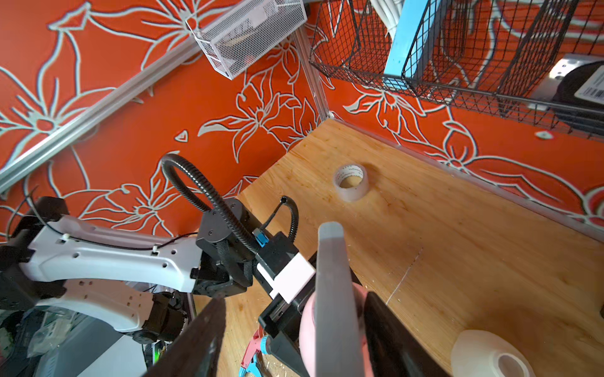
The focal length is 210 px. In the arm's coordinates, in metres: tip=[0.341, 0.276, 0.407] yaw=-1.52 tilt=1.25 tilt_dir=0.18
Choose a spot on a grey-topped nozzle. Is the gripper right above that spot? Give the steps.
Grey-topped nozzle: pixel (332, 286)
Where the gripper would land: (378, 375)
Offset right in the picture ≈ 0.018 m (measured in the arm's xy plane; from this camera angle, the point appears left of the landing spot)
Offset up in the picture ≈ 0.003 m
Picture right, in the arm's axes = (cos(yaw), sin(yaw)) = (cos(-1.52), sin(-1.52)) = (0.051, -0.999)
Picture up, in the arm's axes = (-sin(yaw), cos(yaw)) = (0.999, 0.051)
Move = offset right × picture right + offset up × picture up = 0.018 × (0.051, -0.999) + 0.003 × (0.999, 0.051) = (0.004, -0.018) m
New position = tip + move = (0.341, 0.276) + (0.004, -0.018) = (0.345, 0.258) m
Distance to move = √(0.004² + (-0.018)²) = 0.018 m
Lined up (within 0.02 m)? 0.018 < 0.02, so yes
